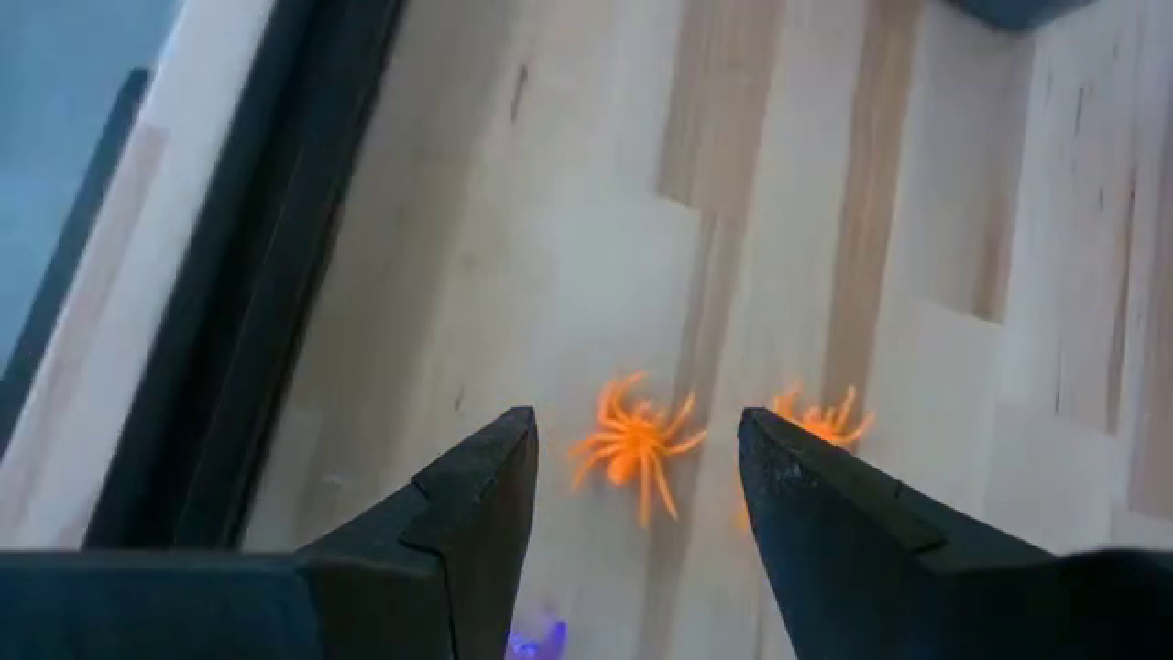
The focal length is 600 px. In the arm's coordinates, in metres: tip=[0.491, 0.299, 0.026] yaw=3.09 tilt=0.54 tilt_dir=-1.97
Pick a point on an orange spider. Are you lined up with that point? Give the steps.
Orange spider: pixel (633, 444)
Where the gripper would land: (608, 436)
Error right in the picture ≈ 0.006 m
Error up in the picture ≈ -0.002 m
Picture right, in the arm's axes = (cos(yaw), sin(yaw)) = (cos(3.09), sin(3.09)) = (-0.999, 0.052)
Picture up, in the arm's axes = (-sin(yaw), cos(yaw)) = (-0.052, -0.999)
Move = error right × picture right + error up × picture up = 0.006 × (-0.999, 0.052) + (-0.002) × (-0.052, -0.999) = (-0.006, 0.002) m
Target = tip + move = (0.491, 0.299) + (-0.006, 0.002) = (0.485, 0.301) m
Distance to move = √((-0.006)² + 0.002²) = 0.006 m
Lined up (within 0.02 m)? 0.006 < 0.02, so yes
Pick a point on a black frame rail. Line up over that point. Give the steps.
Black frame rail: pixel (239, 312)
Where the gripper would land: (608, 436)
Error right in the picture ≈ -0.075 m
Error up in the picture ≈ 0.024 m
Picture right, in the arm's axes = (cos(yaw), sin(yaw)) = (cos(3.09), sin(3.09)) = (-0.999, 0.052)
Picture up, in the arm's axes = (-sin(yaw), cos(yaw)) = (-0.052, -0.999)
Move = error right × picture right + error up × picture up = -0.075 × (-0.999, 0.052) + 0.024 × (-0.052, -0.999) = (0.074, -0.028) m
Target = tip + move = (0.491, 0.299) + (0.074, -0.028) = (0.565, 0.271) m
Distance to move = √(0.074² + (-0.028)²) = 0.079 m
Lined up to begin with (within 0.02 m)? 0.079 ≥ 0.02, so no
